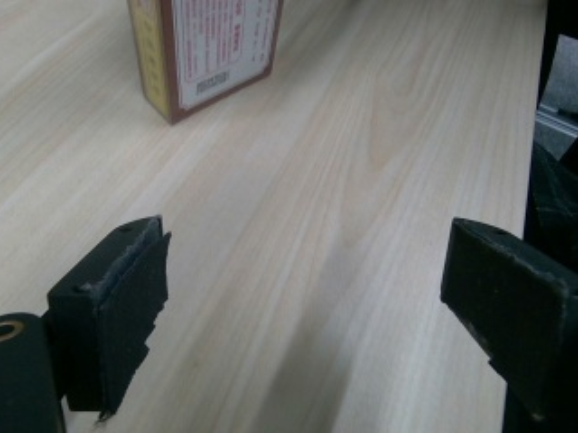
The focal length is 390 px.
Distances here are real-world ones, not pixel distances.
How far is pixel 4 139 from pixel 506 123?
234 mm

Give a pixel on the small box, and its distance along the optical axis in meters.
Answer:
(205, 49), 0.154 meters

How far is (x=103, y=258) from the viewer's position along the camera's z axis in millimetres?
71

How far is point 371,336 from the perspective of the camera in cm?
13.9

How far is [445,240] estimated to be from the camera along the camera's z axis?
16.5 centimetres

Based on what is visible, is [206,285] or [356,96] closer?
[206,285]

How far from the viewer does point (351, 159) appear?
6.97 inches

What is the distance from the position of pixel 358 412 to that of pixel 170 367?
61 mm

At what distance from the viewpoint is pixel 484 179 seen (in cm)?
18.6

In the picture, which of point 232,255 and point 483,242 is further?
point 232,255

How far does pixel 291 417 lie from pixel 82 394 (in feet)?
0.245

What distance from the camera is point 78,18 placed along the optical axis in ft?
0.629

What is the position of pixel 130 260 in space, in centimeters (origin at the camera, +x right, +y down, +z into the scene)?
(-3.0, 0.8, 7.4)

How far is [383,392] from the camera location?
5.13 inches

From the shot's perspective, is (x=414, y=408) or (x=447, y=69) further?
(x=447, y=69)

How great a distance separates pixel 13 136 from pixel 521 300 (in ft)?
0.588

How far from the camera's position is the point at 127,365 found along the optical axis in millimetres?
72

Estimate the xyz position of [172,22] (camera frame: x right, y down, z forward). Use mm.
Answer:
(-41, -68, 136)
